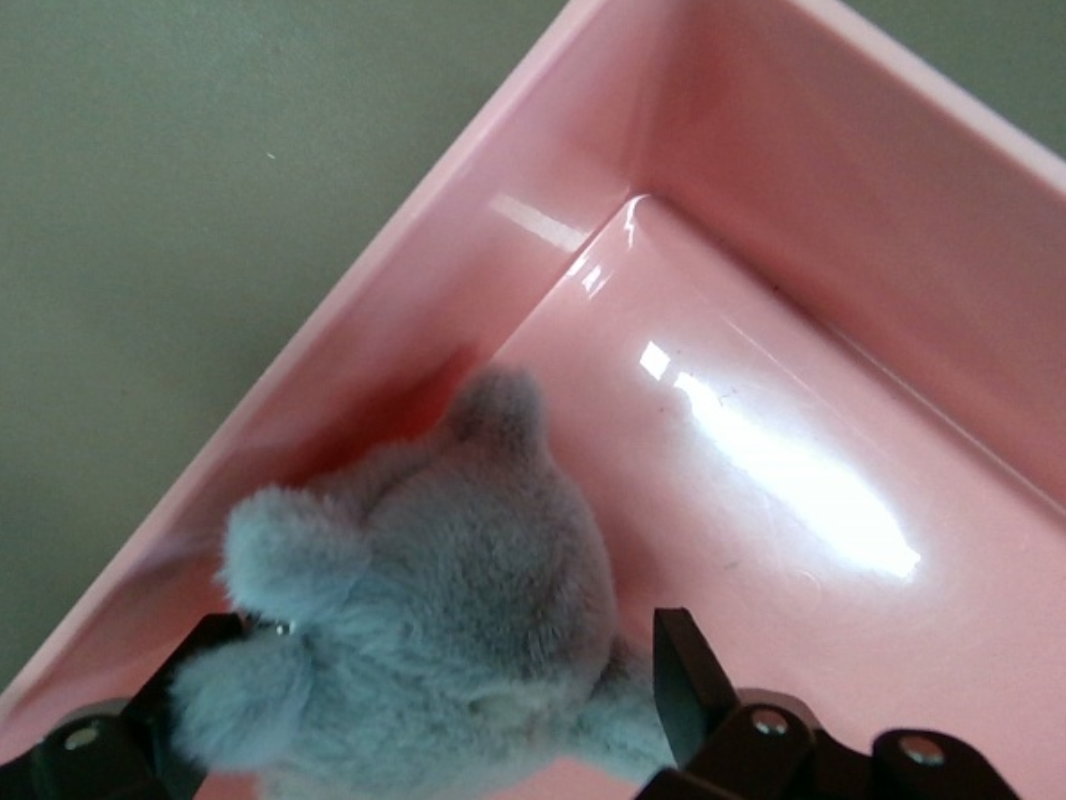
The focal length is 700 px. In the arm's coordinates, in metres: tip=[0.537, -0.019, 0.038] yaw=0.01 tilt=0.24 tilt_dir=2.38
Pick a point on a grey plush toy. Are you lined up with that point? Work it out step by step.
Grey plush toy: pixel (437, 651)
Where the gripper would land: (449, 624)
Error right in the picture ≈ 0.006 m
Error up in the picture ≈ 0.006 m (measured parallel to the ground, though from here the point appears below the landing spot)
Picture right, in the arm's axes = (cos(yaw), sin(yaw)) = (cos(0.01), sin(0.01)) = (1.000, 0.010)
Picture up, in the arm's axes = (-sin(yaw), cos(yaw)) = (-0.010, 1.000)
Move = error right × picture right + error up × picture up = 0.006 × (1.000, 0.010) + 0.006 × (-0.010, 1.000) = (0.006, 0.006) m
Goal = tip + move = (0.537, -0.019) + (0.006, 0.006) = (0.543, -0.013) m
Length of the move = √(0.006² + 0.006²) = 0.008 m
Lined up (within 0.02 m)? 0.008 < 0.02, so yes
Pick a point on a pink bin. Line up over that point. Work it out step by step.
Pink bin: pixel (768, 259)
Where the gripper would land: (449, 624)
Error right in the picture ≈ 0.082 m
Error up in the picture ≈ 0.089 m
Picture right, in the arm's axes = (cos(yaw), sin(yaw)) = (cos(0.01), sin(0.01)) = (1.000, 0.010)
Picture up, in the arm's axes = (-sin(yaw), cos(yaw)) = (-0.010, 1.000)
Move = error right × picture right + error up × picture up = 0.082 × (1.000, 0.010) + 0.089 × (-0.010, 1.000) = (0.081, 0.090) m
Goal = tip + move = (0.537, -0.019) + (0.081, 0.090) = (0.618, 0.071) m
Length of the move = √(0.081² + 0.090²) = 0.121 m
Lined up before moving (within 0.02 m)? 0.121 ≥ 0.02, so no
